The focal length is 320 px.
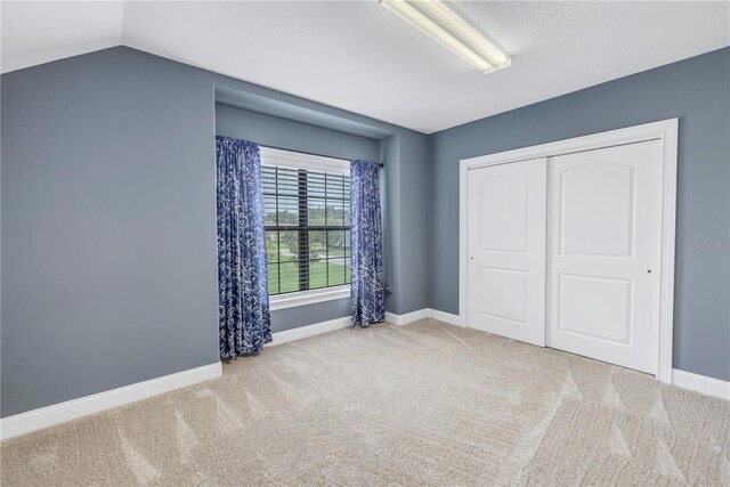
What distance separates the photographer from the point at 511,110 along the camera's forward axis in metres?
3.54

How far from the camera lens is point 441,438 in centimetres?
196

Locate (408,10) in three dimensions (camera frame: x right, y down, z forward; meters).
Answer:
(0.24, -1.28, 1.78)

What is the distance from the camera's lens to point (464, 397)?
7.97ft

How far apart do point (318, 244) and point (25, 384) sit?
2.62m

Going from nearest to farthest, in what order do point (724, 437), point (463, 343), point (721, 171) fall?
point (724, 437), point (721, 171), point (463, 343)

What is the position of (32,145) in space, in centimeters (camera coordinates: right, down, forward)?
(-206, -61, 201)

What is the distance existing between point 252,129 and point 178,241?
1415 mm

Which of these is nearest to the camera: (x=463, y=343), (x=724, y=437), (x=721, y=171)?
(x=724, y=437)

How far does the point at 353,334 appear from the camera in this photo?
3.83 meters

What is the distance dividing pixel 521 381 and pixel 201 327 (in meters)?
2.68

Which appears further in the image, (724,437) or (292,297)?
(292,297)

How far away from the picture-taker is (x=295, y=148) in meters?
3.62

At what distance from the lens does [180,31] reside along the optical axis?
2.11 m

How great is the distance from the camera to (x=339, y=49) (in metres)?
2.31

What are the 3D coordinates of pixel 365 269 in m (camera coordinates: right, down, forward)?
(0.01, 0.34, 4.14)

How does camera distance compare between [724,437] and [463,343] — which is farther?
[463,343]

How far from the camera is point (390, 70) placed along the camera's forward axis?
2617mm

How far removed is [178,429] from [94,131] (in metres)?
2.05

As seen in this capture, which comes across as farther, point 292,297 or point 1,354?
point 292,297

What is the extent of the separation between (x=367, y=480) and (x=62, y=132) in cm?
278

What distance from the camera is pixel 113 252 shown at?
2281 mm

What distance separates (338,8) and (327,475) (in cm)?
257
